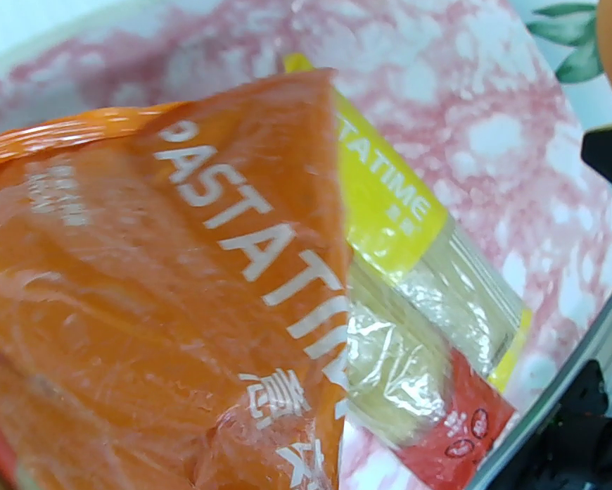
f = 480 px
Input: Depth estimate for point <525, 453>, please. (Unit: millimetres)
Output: Approx. 355 mm
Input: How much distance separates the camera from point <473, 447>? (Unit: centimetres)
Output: Approx. 28.6 cm
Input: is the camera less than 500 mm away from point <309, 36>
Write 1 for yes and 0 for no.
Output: 1
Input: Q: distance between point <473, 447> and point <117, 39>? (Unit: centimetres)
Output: Approx. 36.3 cm
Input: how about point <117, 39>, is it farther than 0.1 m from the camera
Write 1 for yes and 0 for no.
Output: 1
